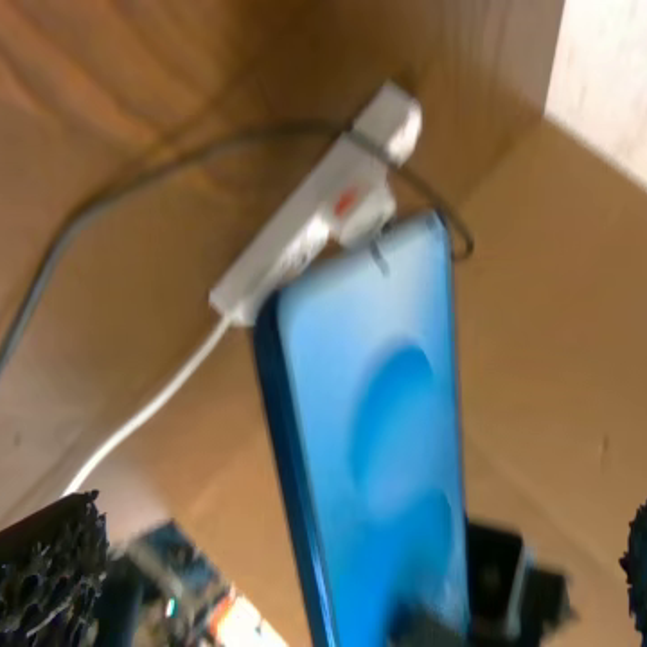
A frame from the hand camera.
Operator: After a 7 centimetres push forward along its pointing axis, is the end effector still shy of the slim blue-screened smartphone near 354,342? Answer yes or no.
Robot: no
